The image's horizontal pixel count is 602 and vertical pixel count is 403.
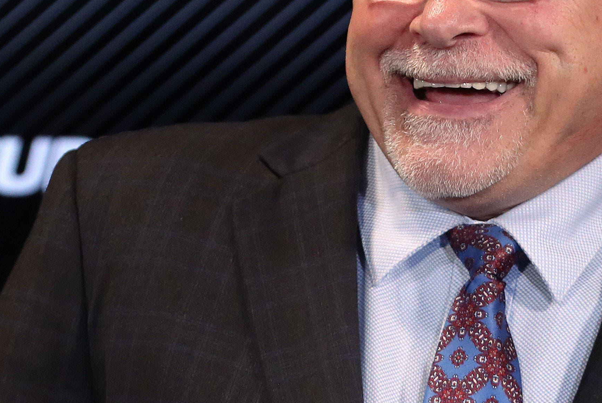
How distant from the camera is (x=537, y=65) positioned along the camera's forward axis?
148cm

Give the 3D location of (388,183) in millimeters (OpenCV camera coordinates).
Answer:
(122, -25, 1616)

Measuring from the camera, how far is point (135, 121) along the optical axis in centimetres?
237

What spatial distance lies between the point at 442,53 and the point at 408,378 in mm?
412

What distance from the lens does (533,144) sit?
4.88ft

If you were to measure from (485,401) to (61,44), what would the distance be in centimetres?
130

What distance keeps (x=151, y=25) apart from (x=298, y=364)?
1.10 m

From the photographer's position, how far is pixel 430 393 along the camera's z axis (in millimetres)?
1448

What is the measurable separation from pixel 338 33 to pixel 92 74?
51 cm

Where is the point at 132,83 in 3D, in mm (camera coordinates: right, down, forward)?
(-344, -242, 2368)

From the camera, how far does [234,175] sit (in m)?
1.66

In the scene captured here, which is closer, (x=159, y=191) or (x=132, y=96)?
(x=159, y=191)

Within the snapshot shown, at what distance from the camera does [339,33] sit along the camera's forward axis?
2367 mm

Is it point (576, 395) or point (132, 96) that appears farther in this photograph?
point (132, 96)

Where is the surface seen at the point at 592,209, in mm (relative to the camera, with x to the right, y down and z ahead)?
(397, 11, 1583)

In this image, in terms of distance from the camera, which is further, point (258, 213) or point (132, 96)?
point (132, 96)

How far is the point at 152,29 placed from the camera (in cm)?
235

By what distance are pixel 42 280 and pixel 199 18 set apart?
0.93 metres

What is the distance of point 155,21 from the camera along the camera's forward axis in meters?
2.35

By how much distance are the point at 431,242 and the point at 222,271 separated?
0.28 meters

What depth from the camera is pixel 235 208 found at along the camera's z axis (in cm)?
160
